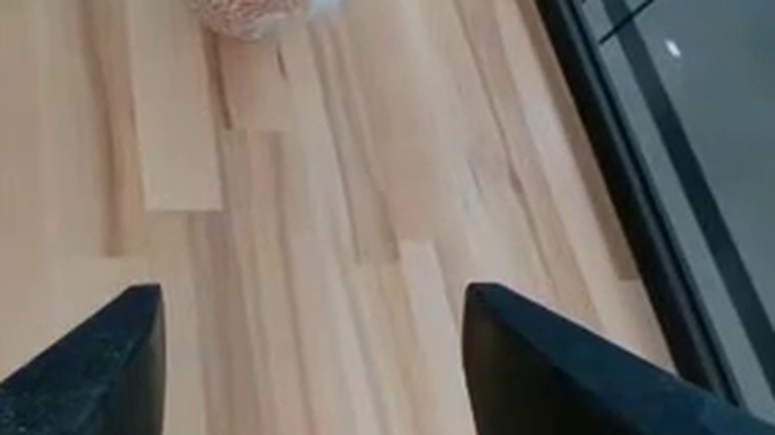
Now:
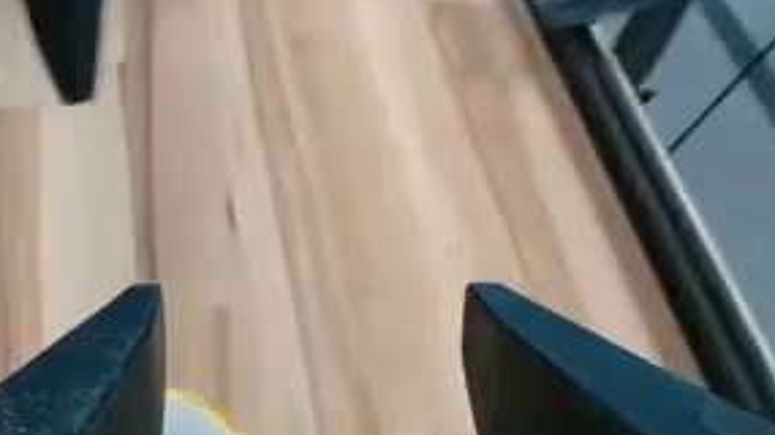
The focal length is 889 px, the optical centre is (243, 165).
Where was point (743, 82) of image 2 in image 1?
[615, 36]
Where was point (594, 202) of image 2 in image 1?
[551, 87]
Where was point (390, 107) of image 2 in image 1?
out of view
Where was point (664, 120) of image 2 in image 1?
hidden
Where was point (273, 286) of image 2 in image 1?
[315, 120]
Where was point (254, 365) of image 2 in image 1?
[303, 177]
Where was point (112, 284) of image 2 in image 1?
[191, 103]
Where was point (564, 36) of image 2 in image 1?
out of view
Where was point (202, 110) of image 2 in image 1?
out of view
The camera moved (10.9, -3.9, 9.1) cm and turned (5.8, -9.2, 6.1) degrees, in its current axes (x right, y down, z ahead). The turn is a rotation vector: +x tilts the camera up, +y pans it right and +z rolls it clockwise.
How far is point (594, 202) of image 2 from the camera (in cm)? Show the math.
In image 1: (551, 87)
Lens distortion: small
Without the rotation = (551, 87) rotated by (-5.8, 9.2, -6.1) degrees = (713, 133)
Parallax in x = 713 − 594 = 119 px
Pixels from centre = 713 − 243 = 470 px
Depth = (focal length × move right − pixels from centre × move ahead) ÷ parallax = (889 × 10.9 − 470 × 9.1) ÷ 119 = (9690.1 − 4277) ÷ 119 = 5413.1 ÷ 119 = 45.5 cm
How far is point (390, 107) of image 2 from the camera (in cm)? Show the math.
In image 1: out of view, so can't triangulate
Estimated depth ≈ 48.6 cm
